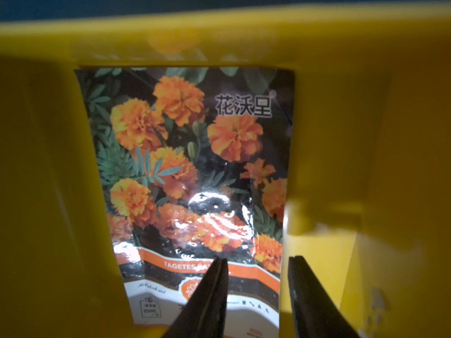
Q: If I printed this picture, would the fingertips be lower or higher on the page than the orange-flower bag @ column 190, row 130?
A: lower
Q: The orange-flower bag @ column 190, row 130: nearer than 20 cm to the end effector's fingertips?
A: yes
